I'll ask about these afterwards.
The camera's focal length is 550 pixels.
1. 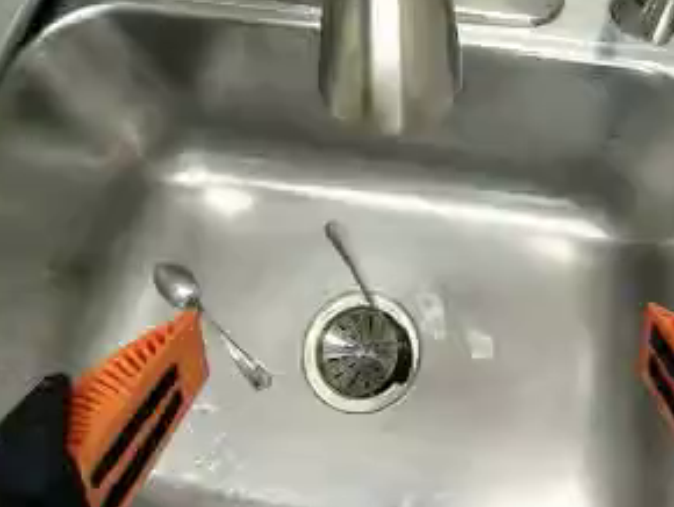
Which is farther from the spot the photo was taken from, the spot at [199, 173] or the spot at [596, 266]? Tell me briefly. the spot at [199, 173]
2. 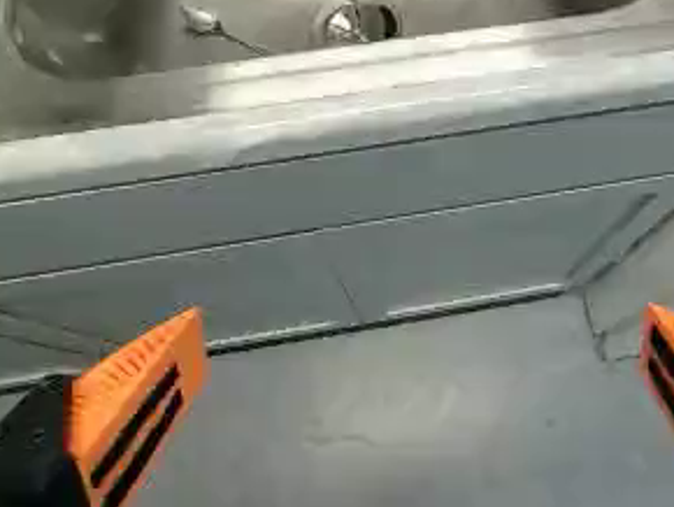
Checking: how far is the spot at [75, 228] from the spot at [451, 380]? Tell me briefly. Roughly 0.845 m.
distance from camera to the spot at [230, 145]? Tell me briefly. Maybe 0.404 m.
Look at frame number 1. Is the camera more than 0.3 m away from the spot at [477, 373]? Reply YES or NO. YES
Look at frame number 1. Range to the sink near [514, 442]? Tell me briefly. Looks like 0.495 m.
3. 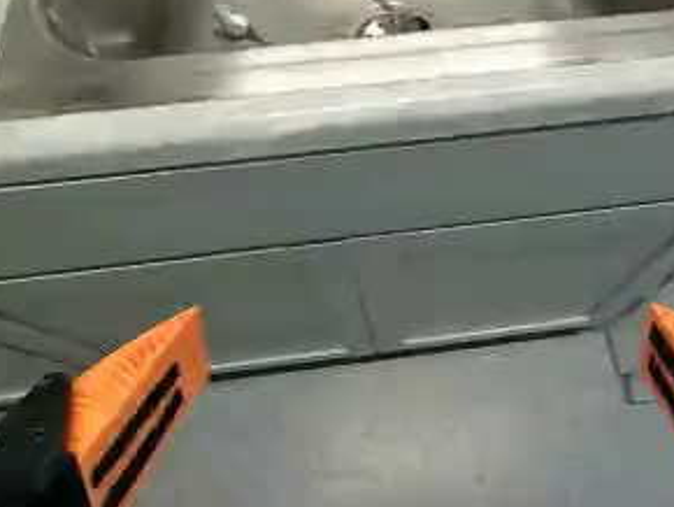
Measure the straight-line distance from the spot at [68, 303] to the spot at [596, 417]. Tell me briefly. Approximately 0.927 m.
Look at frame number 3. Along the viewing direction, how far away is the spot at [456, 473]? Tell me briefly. About 1.070 m from the camera.
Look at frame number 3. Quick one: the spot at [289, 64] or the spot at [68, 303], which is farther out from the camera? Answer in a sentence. The spot at [68, 303] sits farther back.
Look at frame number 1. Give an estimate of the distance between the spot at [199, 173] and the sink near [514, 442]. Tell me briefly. Around 0.402 m.
